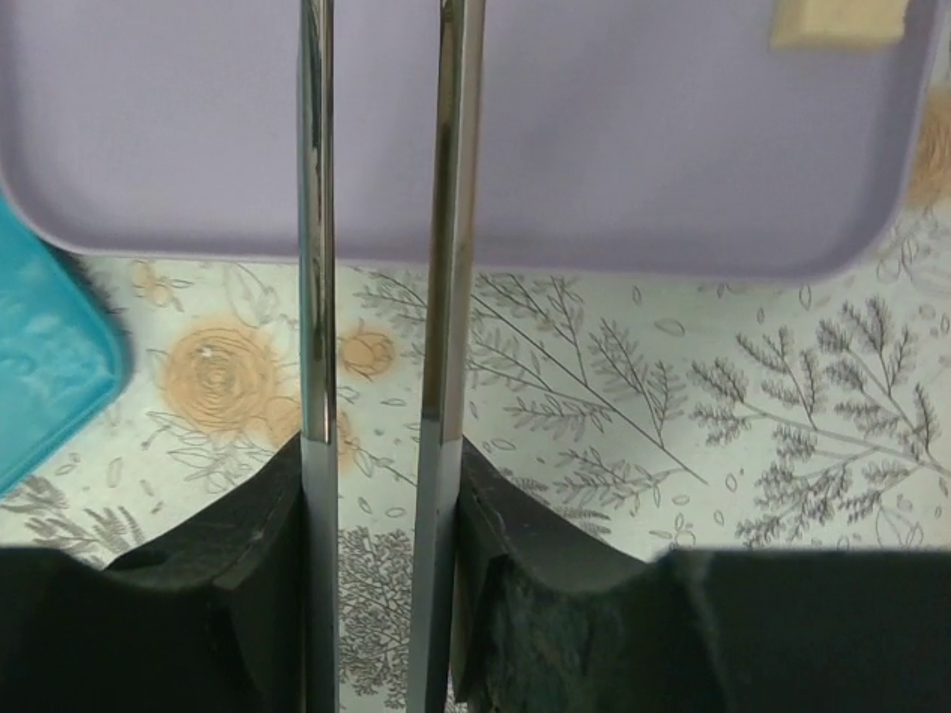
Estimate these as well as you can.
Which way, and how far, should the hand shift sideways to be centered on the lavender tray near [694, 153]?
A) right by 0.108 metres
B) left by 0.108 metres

A

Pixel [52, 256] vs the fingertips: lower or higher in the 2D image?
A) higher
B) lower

A

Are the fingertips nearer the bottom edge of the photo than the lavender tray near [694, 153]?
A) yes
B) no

A

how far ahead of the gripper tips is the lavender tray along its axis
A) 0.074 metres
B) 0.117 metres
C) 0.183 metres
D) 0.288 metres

B

